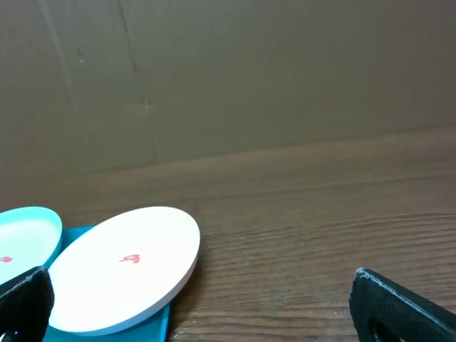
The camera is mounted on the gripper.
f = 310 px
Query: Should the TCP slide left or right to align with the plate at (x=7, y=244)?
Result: Left.
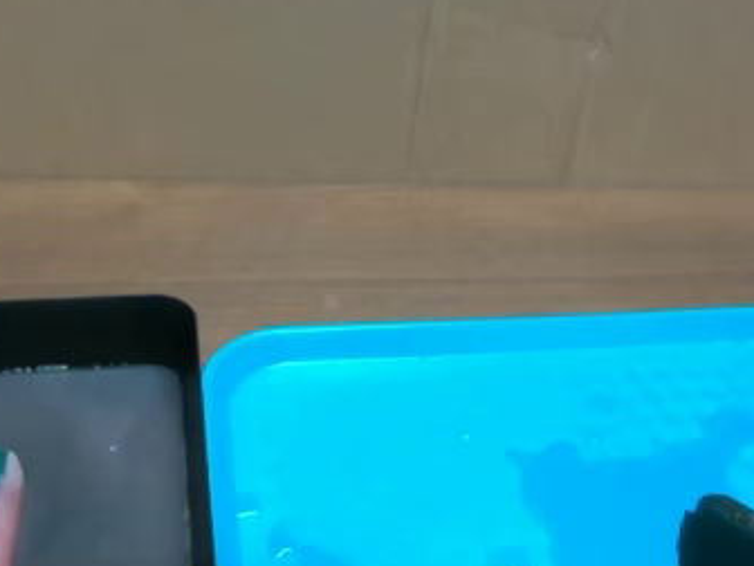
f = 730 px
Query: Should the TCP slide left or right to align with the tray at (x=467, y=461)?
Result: Right.
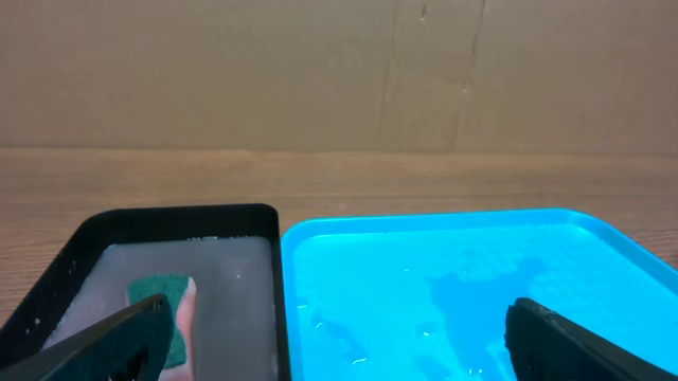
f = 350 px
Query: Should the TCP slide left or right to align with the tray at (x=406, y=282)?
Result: Right.
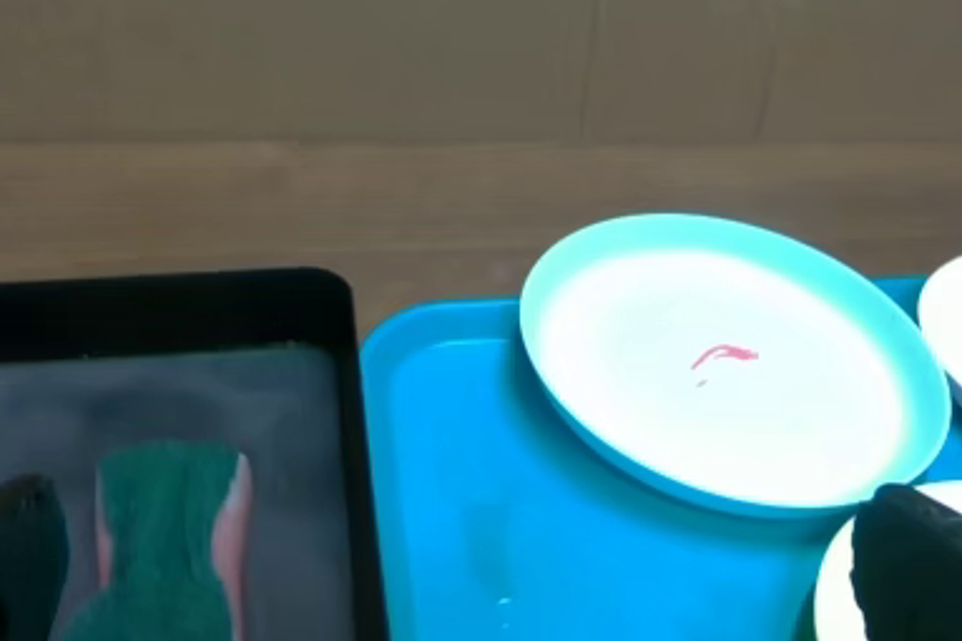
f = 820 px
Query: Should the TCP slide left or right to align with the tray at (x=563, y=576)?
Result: Right.
